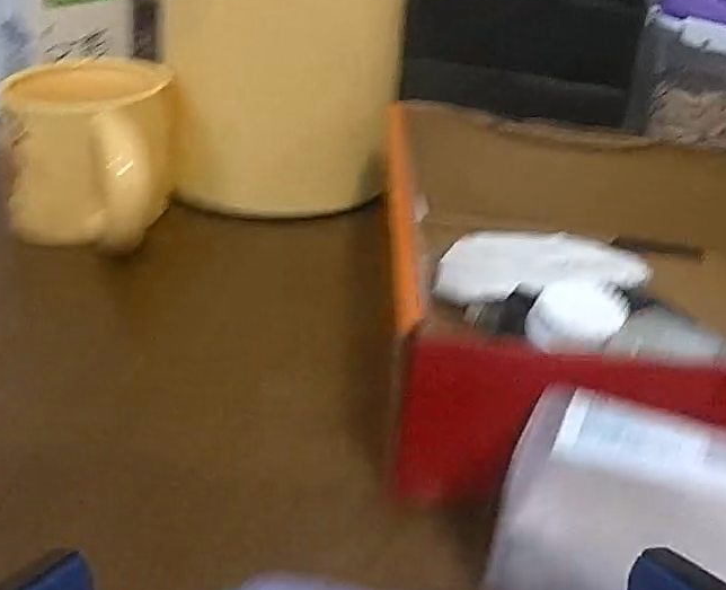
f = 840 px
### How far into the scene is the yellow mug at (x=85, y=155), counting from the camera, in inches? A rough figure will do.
The depth is 16 in.

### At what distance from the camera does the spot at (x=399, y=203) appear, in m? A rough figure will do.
I'd say 0.32 m.

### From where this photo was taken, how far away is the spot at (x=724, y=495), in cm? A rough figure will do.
Depth: 20 cm.

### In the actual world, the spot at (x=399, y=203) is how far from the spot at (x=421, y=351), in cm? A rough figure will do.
Estimated: 9 cm.

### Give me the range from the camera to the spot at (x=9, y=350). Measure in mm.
The camera is 340 mm from the spot at (x=9, y=350).

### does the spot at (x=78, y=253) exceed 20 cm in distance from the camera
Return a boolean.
True

